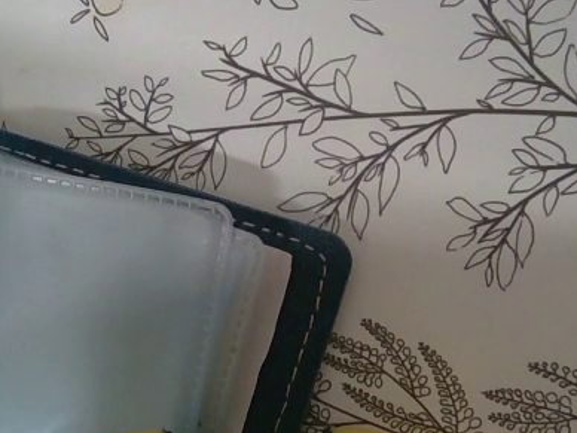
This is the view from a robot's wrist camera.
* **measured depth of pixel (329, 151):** 3.7 inches
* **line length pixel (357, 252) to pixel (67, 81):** 2.3 inches
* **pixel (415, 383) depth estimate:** 3.6 inches
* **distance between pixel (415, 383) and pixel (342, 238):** 1.0 inches
